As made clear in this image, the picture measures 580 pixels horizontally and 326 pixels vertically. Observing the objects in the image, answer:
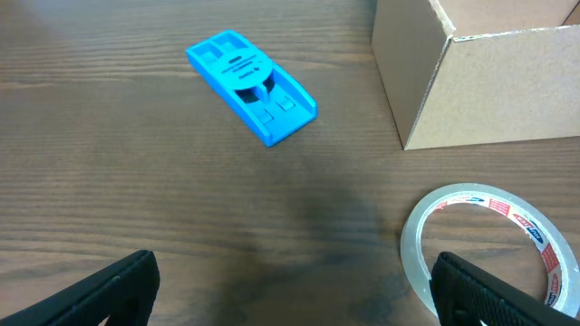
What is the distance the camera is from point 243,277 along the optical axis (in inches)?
7.31

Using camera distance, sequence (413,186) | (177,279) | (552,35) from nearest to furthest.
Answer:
1. (552,35)
2. (177,279)
3. (413,186)

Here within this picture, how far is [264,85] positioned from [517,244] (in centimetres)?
21.6

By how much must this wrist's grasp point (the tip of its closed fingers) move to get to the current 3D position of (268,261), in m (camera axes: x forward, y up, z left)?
(0.094, -0.029, 0.014)

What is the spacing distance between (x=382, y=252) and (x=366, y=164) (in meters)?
0.067

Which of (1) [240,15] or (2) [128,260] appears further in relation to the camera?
(1) [240,15]

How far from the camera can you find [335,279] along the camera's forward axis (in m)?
0.181

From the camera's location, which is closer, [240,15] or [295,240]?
[295,240]

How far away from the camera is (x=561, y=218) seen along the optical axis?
189mm

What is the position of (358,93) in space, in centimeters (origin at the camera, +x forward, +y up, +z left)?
(26.4, 6.3, -5.9)

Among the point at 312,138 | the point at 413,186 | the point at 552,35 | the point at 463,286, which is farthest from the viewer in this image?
the point at 312,138

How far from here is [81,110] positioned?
11.04 inches

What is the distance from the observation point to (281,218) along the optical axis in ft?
0.672

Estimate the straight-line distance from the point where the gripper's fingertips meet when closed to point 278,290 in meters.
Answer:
0.096

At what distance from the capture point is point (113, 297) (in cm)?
7.6

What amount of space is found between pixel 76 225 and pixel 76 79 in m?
0.179

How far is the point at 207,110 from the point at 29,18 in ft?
1.069

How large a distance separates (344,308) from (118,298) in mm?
131

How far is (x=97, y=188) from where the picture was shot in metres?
0.230

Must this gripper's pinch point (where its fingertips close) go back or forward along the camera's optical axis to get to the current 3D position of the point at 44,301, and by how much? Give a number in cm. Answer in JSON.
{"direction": "back", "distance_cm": 3.2}

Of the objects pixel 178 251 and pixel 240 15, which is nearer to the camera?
pixel 178 251

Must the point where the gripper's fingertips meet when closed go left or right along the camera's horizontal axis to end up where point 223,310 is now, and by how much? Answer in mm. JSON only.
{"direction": "left", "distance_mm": 40}

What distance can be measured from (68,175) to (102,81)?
0.371 ft

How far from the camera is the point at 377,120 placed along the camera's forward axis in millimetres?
245

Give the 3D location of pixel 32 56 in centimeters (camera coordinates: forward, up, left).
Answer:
(33.7, 12.4, 30.1)

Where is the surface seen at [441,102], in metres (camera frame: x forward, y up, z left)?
(0.183, 0.038, -0.094)

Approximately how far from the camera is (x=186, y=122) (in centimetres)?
26.2
